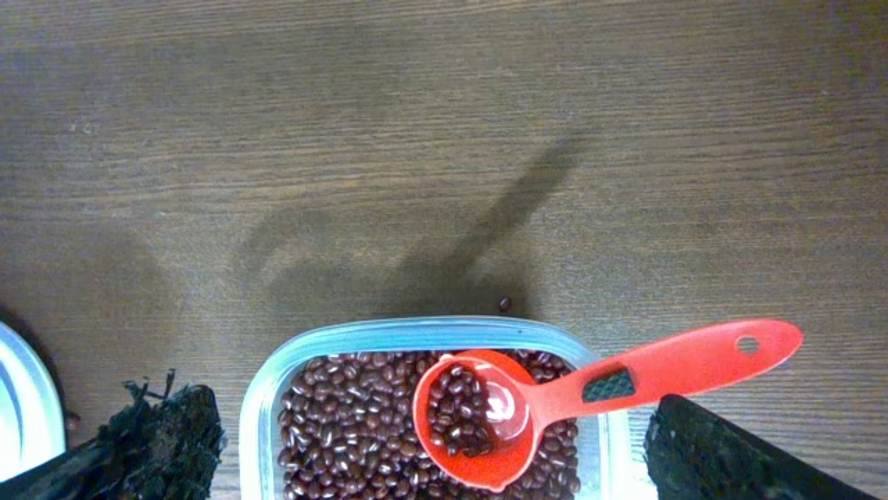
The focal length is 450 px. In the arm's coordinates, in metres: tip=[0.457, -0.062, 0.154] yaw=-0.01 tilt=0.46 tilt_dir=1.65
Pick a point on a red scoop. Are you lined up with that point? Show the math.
Red scoop: at (557, 400)
Where the gripper would land: (450, 340)
Gap right in the picture ~ 0.041 m
Gap up in the picture ~ -0.020 m
Picture right, in the arm's axes = (cos(yaw), sin(yaw)) = (cos(-0.01), sin(-0.01)) = (1.000, -0.010)
Picture up, in the arm's axes = (-sin(yaw), cos(yaw)) = (0.010, 1.000)
Move = gap right * picture right + gap up * picture up = 0.041 * (1.000, -0.010) + (-0.020) * (0.010, 1.000) = (0.041, -0.020) m
Goal = tip + move = (0.457, -0.062) + (0.041, -0.020) = (0.498, -0.082) m
Distance to move = sqrt(0.041**2 + (-0.020)**2) = 0.046 m
Lined up (within 0.02 m)? 0.046 >= 0.02, so no
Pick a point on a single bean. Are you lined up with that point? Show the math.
Single bean: at (505, 304)
Where the gripper would land: (450, 340)
Gap right in the picture ~ 0.030 m
Gap up in the picture ~ 0.008 m
Picture right, in the arm's axes = (cos(yaw), sin(yaw)) = (cos(-0.01), sin(-0.01)) = (1.000, -0.010)
Picture up, in the arm's axes = (-sin(yaw), cos(yaw)) = (0.010, 1.000)
Move = gap right * picture right + gap up * picture up = 0.030 * (1.000, -0.010) + 0.008 * (0.010, 1.000) = (0.030, 0.008) m
Goal = tip + move = (0.457, -0.062) + (0.030, 0.008) = (0.487, -0.054) m
Distance to move = sqrt(0.030**2 + 0.008**2) = 0.031 m
Lined up (within 0.02 m)? 0.031 >= 0.02, so no
